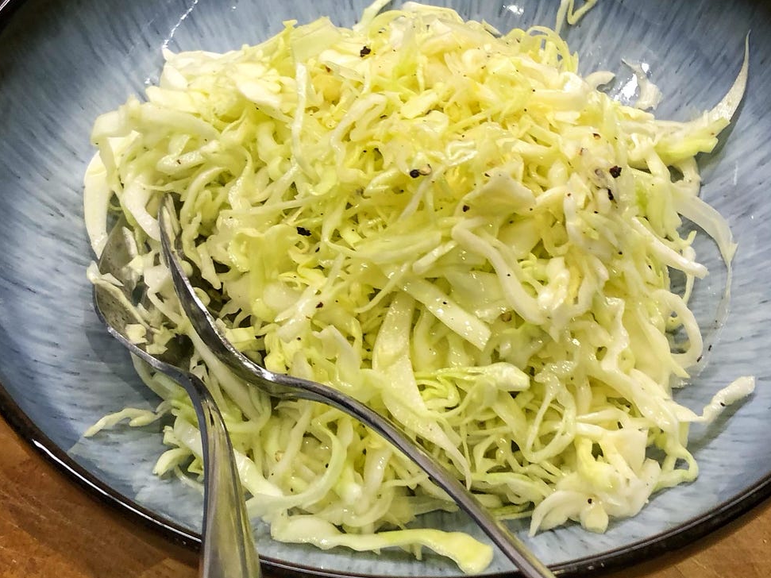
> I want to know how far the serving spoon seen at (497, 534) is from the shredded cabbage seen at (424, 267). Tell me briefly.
~79mm
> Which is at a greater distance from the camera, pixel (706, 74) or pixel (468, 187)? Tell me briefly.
Pixel (706, 74), by depth.
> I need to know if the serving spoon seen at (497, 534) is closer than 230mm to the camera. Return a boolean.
false
